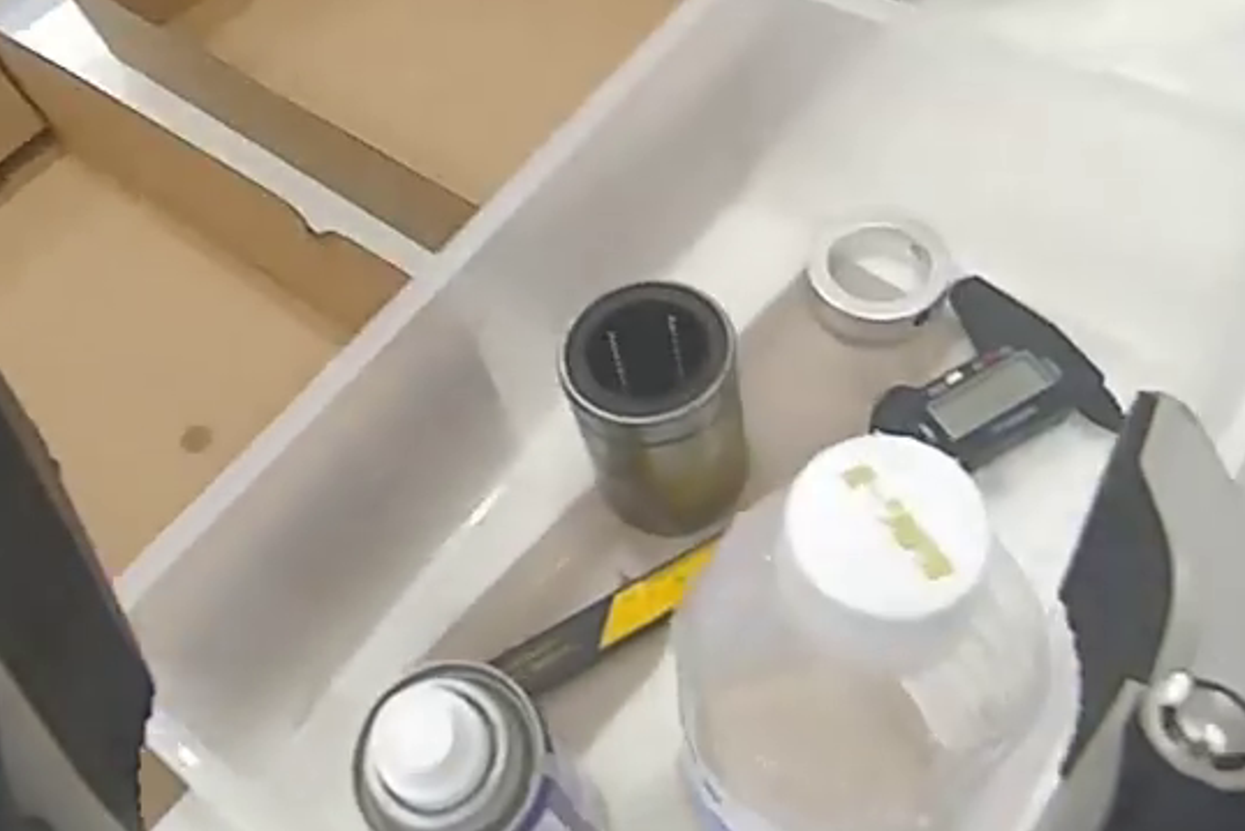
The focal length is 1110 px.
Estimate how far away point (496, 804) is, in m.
0.22
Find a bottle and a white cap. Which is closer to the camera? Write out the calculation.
Bottle: at (857, 642), depth: about 15.7 cm
White cap: at (426, 734), depth: about 22.1 cm
Compare the depths: 15.7 < 22.1
Answer: bottle
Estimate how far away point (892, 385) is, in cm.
36.4
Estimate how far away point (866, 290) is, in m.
0.40
